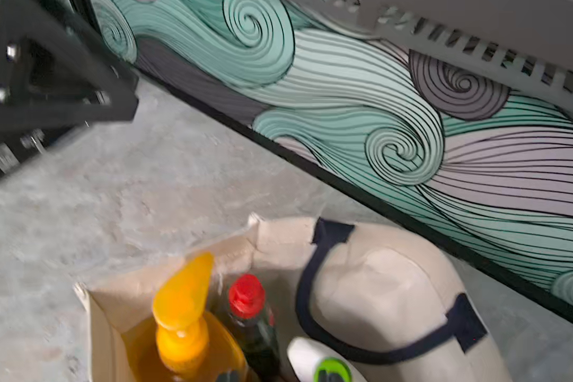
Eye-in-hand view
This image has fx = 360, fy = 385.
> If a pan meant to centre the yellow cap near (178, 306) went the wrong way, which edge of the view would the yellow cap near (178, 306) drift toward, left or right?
Left
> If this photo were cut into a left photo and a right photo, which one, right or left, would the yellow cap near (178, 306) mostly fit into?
Left
